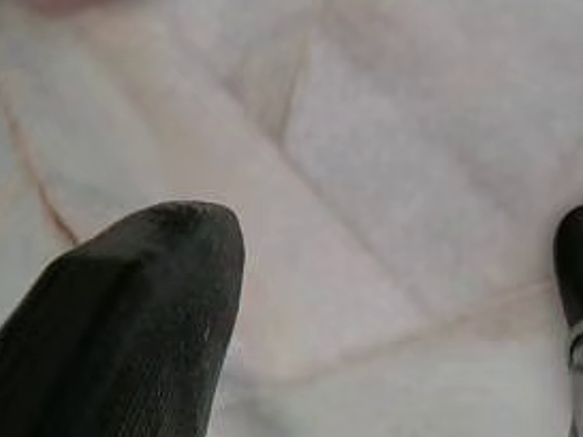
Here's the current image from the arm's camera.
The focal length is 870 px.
distance camera point column 581, row 163
1. 0.987 m
2. 0.626 m
2
distance camera point column 323, row 177
1. 1.752 m
2. 0.701 m
3. 2.770 m
4. 1.109 m
2
distance camera point column 526, row 331
1. 0.995 m
2. 0.639 m
2
distance camera point column 105, row 401
1. 0.067 m
2. 0.128 m
1
